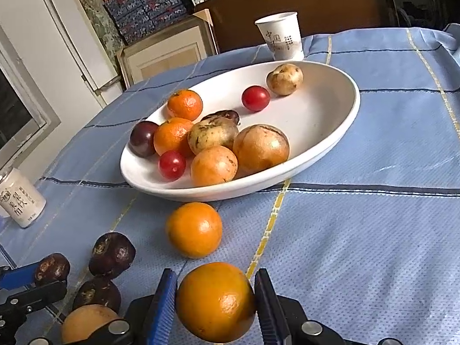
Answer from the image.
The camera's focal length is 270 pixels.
<question>If I drew a straight line from the paper cup at (280,30) to the small orange fruit at (193,228), how long would it be? No need to be exact.</question>
<answer>36 cm</answer>
<question>Which object, the white bowl or the paper cup, has more distance to the camera?</question>
<answer>the paper cup</answer>
<question>Of the small orange fruit at (193,228) and the dark fruit at (112,254), which lies nearer to the camera?</question>
<answer>the small orange fruit</answer>
<question>What does the small orange fruit at (193,228) measure across? No need to be exact.</question>
<answer>4 cm</answer>
